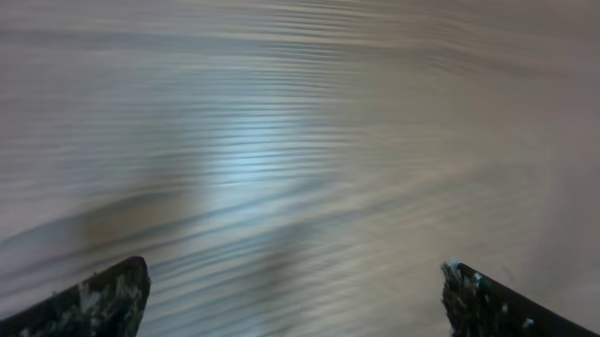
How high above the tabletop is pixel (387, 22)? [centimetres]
0.0
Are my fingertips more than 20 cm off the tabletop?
no
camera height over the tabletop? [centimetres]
18.8
